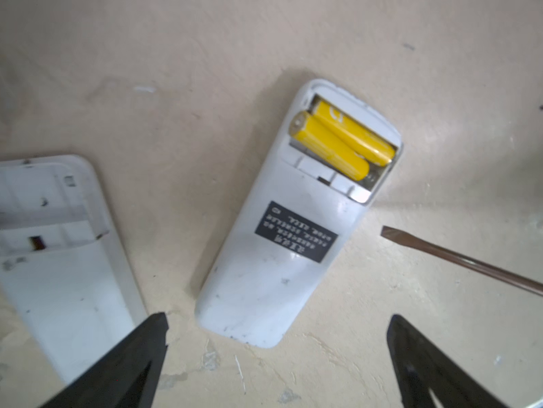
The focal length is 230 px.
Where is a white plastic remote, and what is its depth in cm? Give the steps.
Location: (273, 282)
Opposite edges: (234, 339), (361, 101)
Size in pixels = sqrt((361 - 234)**2 + (339 - 101)**2) = 270 px
Physical size ~ 13.2 cm
Depth = focal length * physical size / size in pixels = 230 * 13.2 / 270 = 11.2 cm
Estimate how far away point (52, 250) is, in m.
0.104
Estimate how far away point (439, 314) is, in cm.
16.0
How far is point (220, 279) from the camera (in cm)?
11.8
